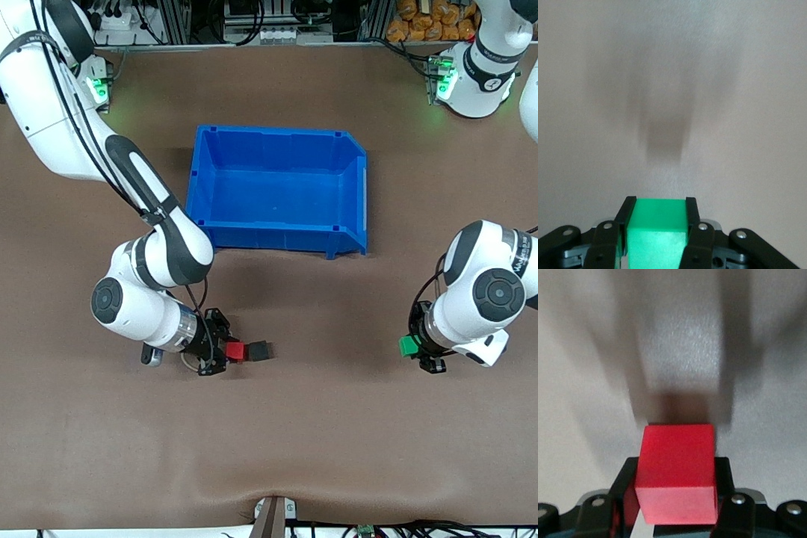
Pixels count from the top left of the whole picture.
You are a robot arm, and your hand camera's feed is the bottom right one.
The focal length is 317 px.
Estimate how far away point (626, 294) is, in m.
0.132
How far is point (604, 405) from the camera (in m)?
0.168
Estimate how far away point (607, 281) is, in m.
0.129
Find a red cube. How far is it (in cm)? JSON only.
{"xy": [679, 473], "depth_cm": 14.1}
